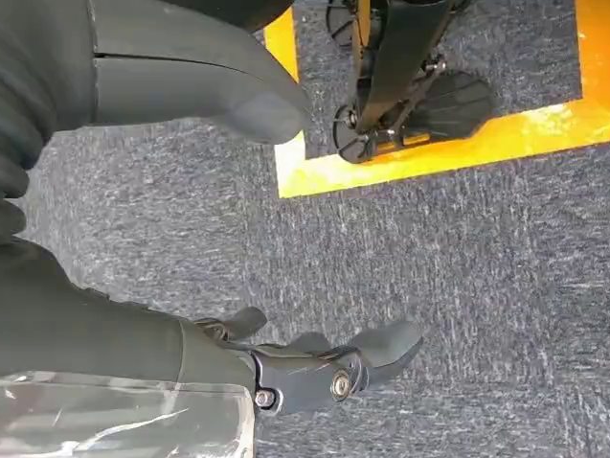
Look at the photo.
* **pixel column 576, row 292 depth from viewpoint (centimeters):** 53.4
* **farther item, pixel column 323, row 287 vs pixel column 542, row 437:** pixel column 323, row 287
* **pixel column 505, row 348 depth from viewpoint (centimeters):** 57.4
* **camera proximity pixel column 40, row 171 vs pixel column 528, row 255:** pixel column 528, row 255
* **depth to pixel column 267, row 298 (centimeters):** 76.9
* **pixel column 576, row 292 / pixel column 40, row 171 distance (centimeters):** 125.9
